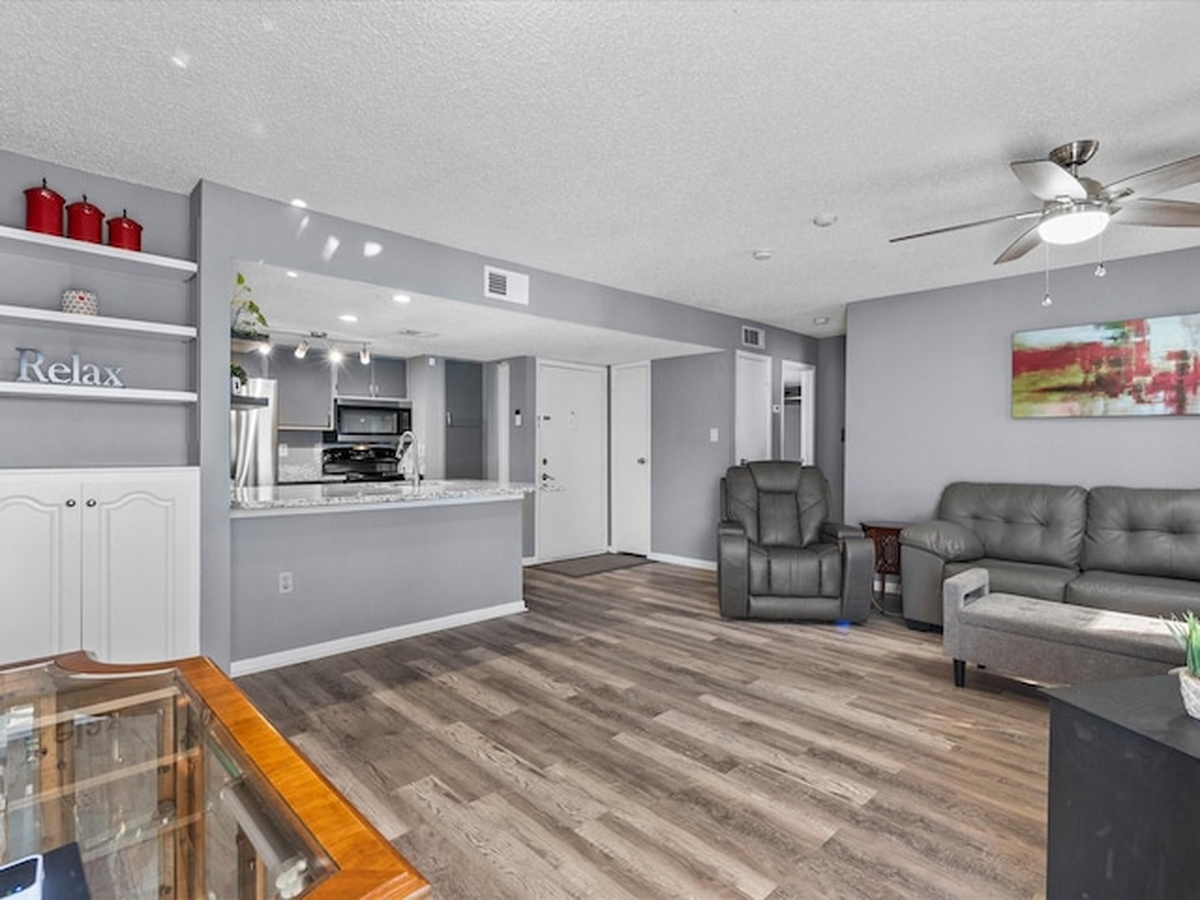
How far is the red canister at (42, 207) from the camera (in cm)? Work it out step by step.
Edges: (44, 178), (44, 234)
True size ≈ 23.5 cm
Apparent size = 234 - 178 = 56 px
Focal length ≈ 610 px
Distance = focal length × true size / apparent size = 610 × 23.5 / 56 = 256.0 cm
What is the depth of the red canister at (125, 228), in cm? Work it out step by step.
Edges: (124, 209), (124, 249)
True size ≈ 18.2 cm
Apparent size = 249 - 209 = 40 px
Distance = focal length × true size / apparent size = 610 × 18.2 / 40 = 277.6 cm
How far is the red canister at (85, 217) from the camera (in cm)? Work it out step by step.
Edges: (86, 195), (86, 242)
True size ≈ 20.6 cm
Apparent size = 242 - 195 = 47 px
Distance = focal length × true size / apparent size = 610 × 20.6 / 47 = 267.4 cm
